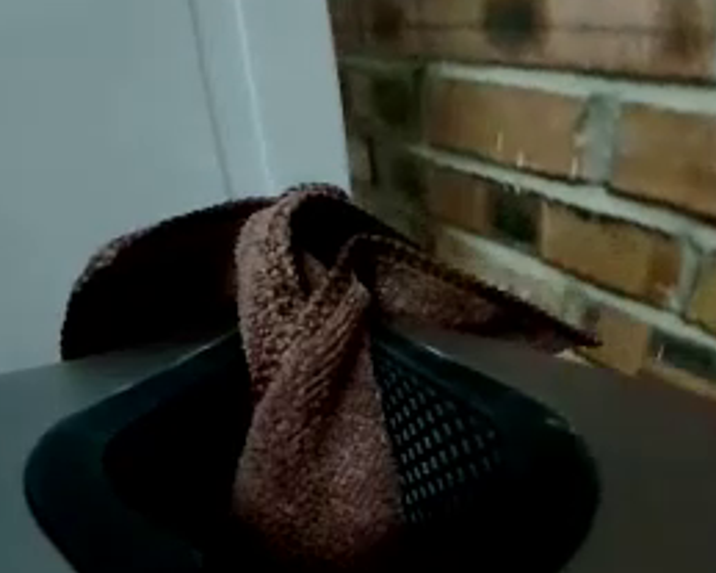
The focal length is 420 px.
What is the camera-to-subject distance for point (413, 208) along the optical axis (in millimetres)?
340

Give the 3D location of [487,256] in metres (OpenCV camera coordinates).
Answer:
(0.092, -0.018, 0.299)

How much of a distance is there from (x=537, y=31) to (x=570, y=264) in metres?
0.137

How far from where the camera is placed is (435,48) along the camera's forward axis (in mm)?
236

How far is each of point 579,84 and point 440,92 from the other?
97 mm

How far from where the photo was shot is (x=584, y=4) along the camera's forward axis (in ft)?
0.504

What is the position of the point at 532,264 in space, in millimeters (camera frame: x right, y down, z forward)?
(112, -10, 271)

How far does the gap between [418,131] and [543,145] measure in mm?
100

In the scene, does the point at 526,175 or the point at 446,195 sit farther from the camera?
the point at 446,195

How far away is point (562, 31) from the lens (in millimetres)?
170

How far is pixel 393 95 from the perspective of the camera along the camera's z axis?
28.9cm

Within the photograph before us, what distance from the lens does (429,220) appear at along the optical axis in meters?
0.331

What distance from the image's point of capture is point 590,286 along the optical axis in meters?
0.244

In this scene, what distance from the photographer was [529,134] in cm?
22.0

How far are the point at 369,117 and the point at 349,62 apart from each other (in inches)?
1.96

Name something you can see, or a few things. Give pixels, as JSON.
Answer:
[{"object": "brown cloth", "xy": [305, 369]}]
